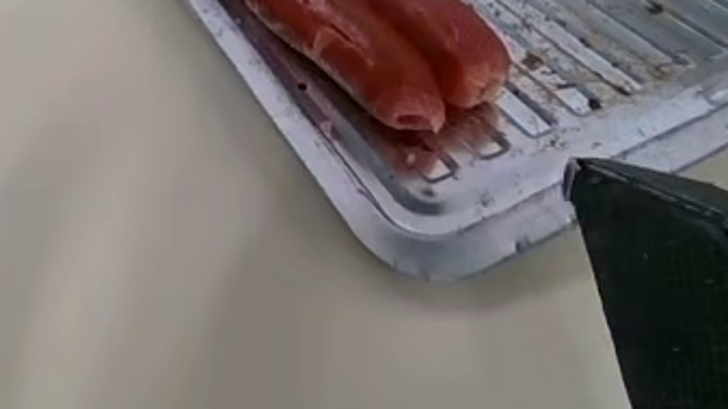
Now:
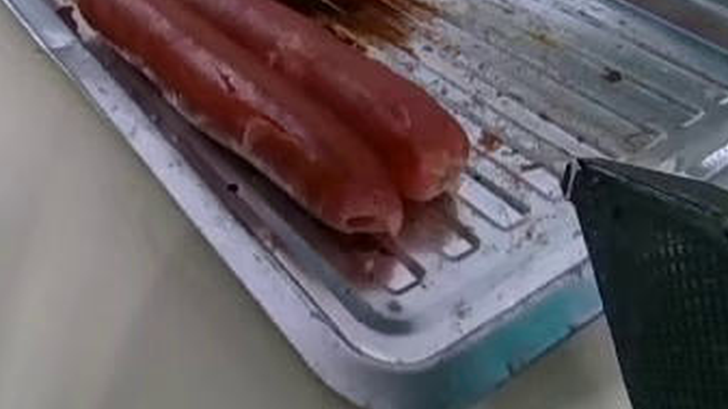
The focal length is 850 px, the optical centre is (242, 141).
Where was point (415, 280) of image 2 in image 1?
[449, 172]
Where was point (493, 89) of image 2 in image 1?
[542, 14]
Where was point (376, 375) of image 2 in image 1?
[406, 242]
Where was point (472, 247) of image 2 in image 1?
[502, 149]
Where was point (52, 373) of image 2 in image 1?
[146, 222]
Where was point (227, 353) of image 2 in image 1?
[287, 218]
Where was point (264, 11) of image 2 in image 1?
out of view
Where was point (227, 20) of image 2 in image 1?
out of view
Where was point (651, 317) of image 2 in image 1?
on the gripper
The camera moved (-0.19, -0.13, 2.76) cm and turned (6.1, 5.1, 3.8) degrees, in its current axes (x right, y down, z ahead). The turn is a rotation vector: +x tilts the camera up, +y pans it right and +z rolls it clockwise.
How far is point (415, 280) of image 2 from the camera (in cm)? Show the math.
Match in image 1: (449, 172)
Lens distortion: small
Corrected for the turn = (449, 172) rotated by (-6.1, -5.1, -3.8) degrees = (376, 251)
Disparity in x = 376 - 415 = -39 px
Pixels from centre = 376 - 242 = 134 px
Depth = (focal length × move right - pixels from centre × move ahead) / disparity = (850 × (-0.19) - 134 × 2.76) / (-39) = (-161.5 - 369.84) / (-39) = -531.34 / (-39) = 13.6 cm
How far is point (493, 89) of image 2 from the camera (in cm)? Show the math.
Match in image 1: (542, 14)
Lens distortion: small
Corrected for the turn = (542, 14) rotated by (-6.1, -5.1, -3.8) degrees = (451, 91)
Disparity in x = 451 - 493 = -42 px
Pixels from centre = 451 - 242 = 209 px
Depth = (focal length × move right - pixels from centre × move ahead) / disparity = (850 × (-0.19) - 209 × 2.76) / (-42) = (-161.5 - 576.84) / (-42) = -738.34 / (-42) = 17.6 cm
